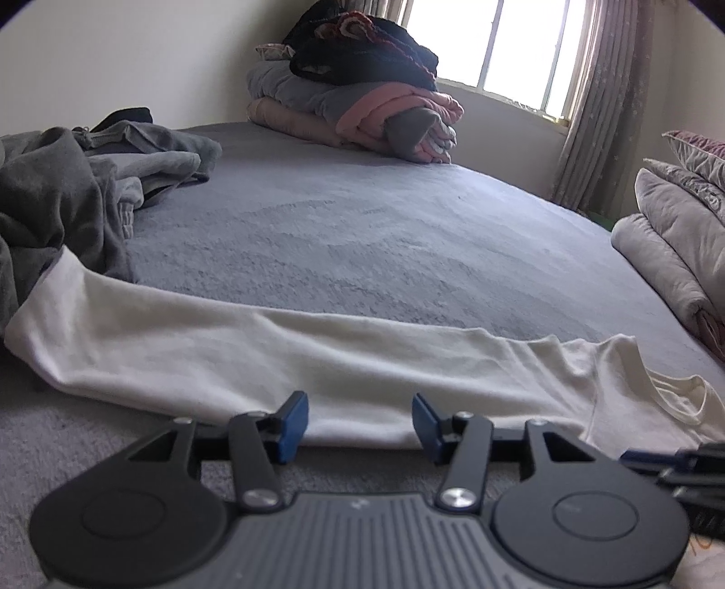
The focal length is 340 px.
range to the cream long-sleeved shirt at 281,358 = 19.0 cm
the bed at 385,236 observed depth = 38.7 cm
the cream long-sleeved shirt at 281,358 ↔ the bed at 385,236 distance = 24.2 cm
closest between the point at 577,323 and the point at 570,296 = the point at 577,323
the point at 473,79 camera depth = 192.8 cm
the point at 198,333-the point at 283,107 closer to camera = the point at 198,333
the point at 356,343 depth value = 21.7 cm
